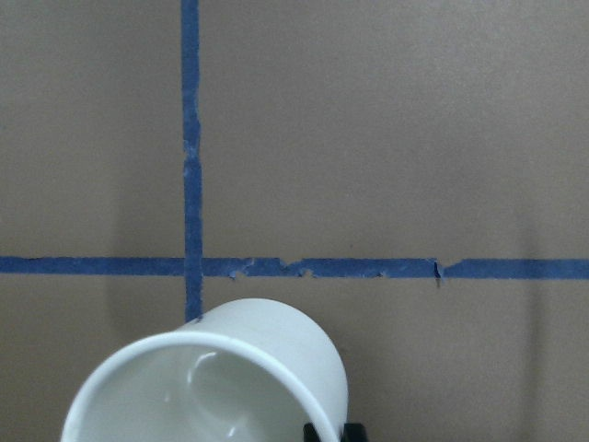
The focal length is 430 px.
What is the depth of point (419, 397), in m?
0.21
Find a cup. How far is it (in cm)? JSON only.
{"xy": [281, 359], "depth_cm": 15.9}
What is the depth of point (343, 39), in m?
0.22
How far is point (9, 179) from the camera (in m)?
0.24
